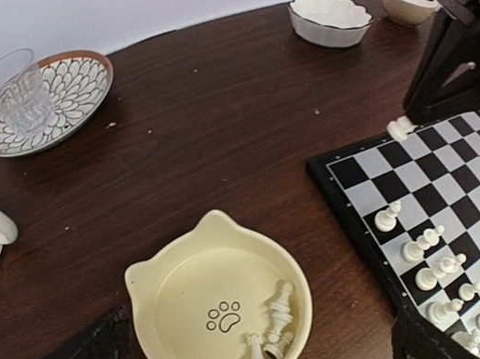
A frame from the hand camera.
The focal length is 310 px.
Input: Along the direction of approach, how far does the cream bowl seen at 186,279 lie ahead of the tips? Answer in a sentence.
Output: The approach-axis offset between the TCP and the cream bowl seen at 186,279 is 0.115 m.
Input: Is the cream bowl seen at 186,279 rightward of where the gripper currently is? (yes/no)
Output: No
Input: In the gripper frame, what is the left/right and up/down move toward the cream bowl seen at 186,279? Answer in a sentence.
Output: To center the cream bowl seen at 186,279 on the tool axis, the gripper moves 0.061 m left and 0.095 m down.
